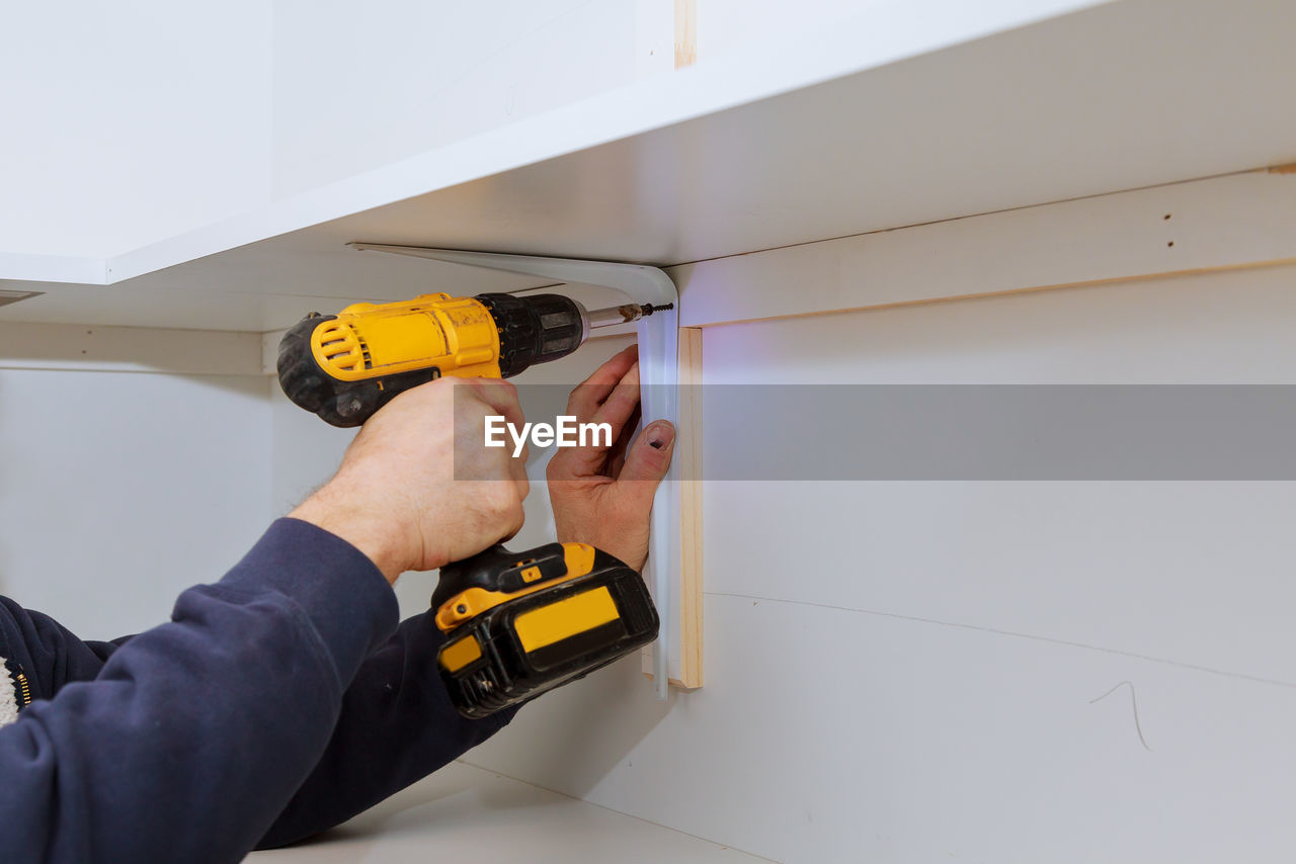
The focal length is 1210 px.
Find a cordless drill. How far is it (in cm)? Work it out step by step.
Location: (491, 586)
Edge pixels: (402, 301), (565, 683)
Size in the image = sqrt((565 - 402)^2 + (683 - 301)^2) = 415 px
Actual size ≈ 20.2 cm
Distance from the camera = focal length * actual size / size in the image = 1210 * 20.2 / 415 = 58.9 cm
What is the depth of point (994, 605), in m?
0.576
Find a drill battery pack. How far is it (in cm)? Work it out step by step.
Location: (536, 620)
Edge pixels: (439, 652), (647, 590)
Size in the image = sqrt((647 - 439)^2 + (652 - 590)^2) = 217 px
Actual size ≈ 10.6 cm
Distance from the camera = focal length * actual size / size in the image = 1210 * 10.6 / 217 = 59.1 cm
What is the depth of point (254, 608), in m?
0.453
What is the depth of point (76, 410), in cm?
95.9
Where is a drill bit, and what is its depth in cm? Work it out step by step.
Location: (624, 314)
Edge pixels: (588, 319), (674, 305)
Size in the image = sqrt((674 - 588)^2 + (319 - 305)^2) = 87 px
Actual size ≈ 4.9 cm
Distance from the camera = focal length * actual size / size in the image = 1210 * 4.9 / 87 = 68.1 cm
